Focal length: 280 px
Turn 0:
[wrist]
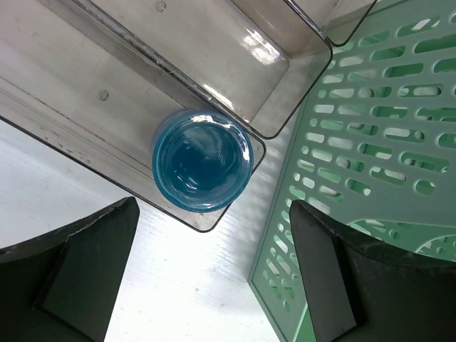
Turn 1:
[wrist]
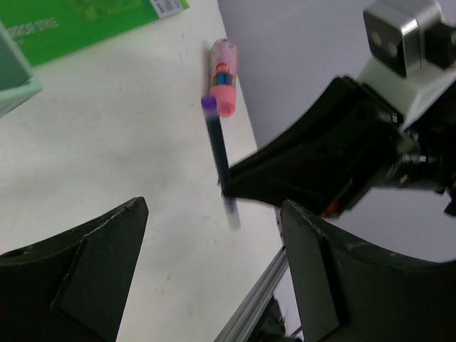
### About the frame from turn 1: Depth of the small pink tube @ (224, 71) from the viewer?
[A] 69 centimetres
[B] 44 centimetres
B

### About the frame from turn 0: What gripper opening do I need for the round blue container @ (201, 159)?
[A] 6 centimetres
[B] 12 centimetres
A

